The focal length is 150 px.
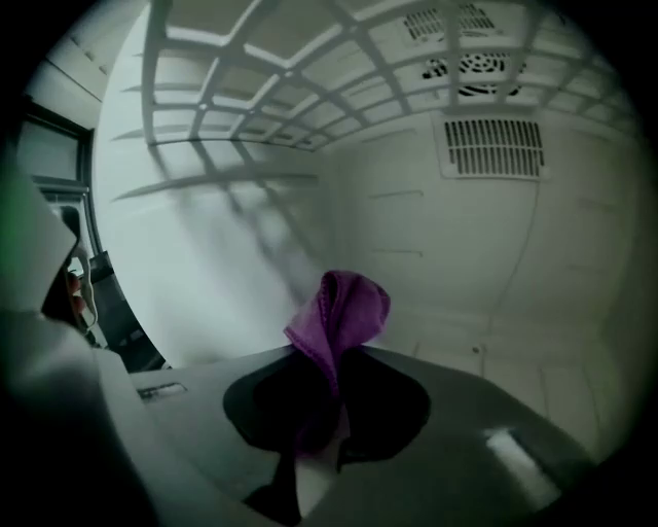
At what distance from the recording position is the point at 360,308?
9.9 cm

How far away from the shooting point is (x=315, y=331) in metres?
0.09

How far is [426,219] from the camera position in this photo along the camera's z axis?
134 mm

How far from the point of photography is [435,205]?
12.5 centimetres

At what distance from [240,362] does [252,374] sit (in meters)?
0.01

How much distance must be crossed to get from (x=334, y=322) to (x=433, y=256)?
0.12m

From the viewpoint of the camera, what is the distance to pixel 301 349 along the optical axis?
83 millimetres

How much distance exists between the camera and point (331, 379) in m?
0.08

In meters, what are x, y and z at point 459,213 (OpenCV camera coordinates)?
(0.117, -0.046, 0.115)

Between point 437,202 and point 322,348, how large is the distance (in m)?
0.15

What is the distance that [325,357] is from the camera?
8.3 centimetres

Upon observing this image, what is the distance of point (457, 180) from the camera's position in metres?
0.11

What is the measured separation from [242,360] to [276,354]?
18mm

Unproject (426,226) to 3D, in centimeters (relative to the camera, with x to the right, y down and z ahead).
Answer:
(9.3, -3.6, 13.7)

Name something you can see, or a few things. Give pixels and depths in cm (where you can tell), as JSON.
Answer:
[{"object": "white wire shelf", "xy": [256, 83]}, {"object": "purple cloth", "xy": [338, 309], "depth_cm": 9.6}]
